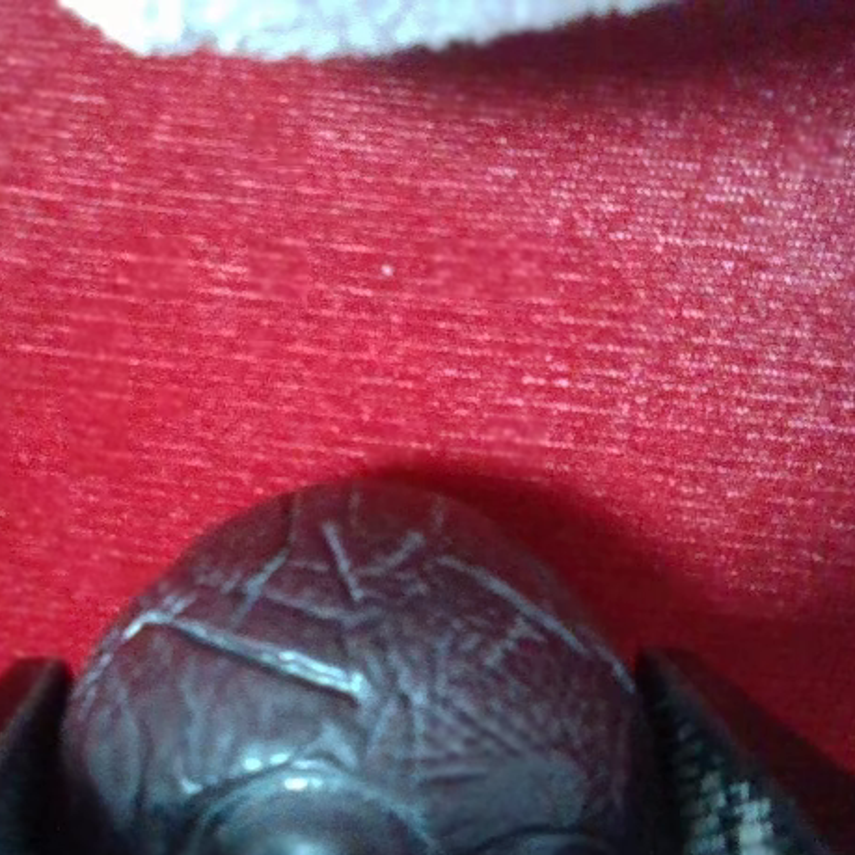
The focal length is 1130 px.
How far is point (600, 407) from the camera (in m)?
0.124
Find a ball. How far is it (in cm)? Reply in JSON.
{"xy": [354, 708], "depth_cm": 8.2}
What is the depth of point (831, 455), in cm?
12.5
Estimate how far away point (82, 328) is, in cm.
12.4
